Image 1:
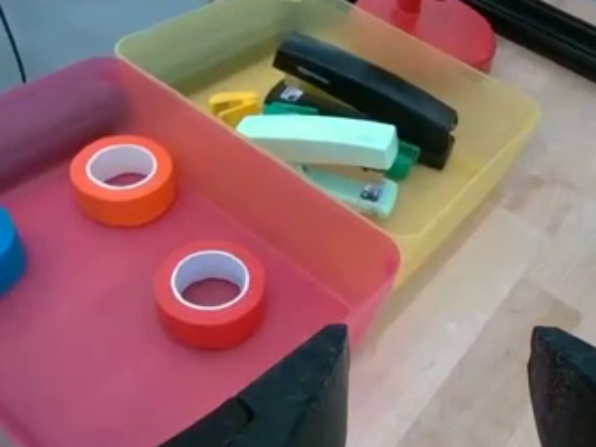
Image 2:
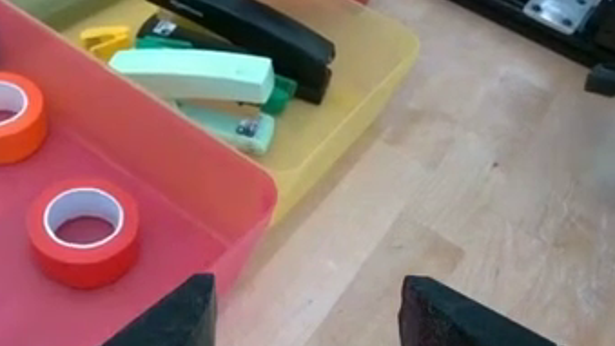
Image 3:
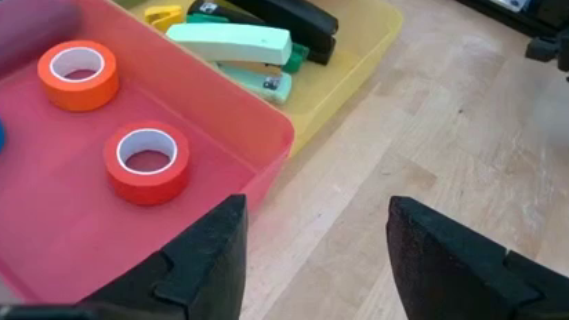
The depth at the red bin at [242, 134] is 35 cm.
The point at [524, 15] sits 54 cm from the camera.
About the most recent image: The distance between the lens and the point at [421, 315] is 9 cm.
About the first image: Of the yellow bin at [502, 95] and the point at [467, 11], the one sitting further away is the point at [467, 11].
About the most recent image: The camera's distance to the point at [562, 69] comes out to 38 cm.
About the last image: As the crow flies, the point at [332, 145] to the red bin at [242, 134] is 9 cm.
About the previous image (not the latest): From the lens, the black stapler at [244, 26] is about 43 cm away.
